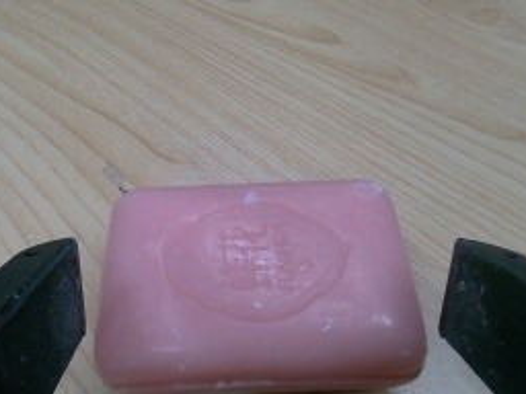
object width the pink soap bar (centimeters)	5
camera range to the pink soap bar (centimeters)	10
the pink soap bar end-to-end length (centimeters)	7
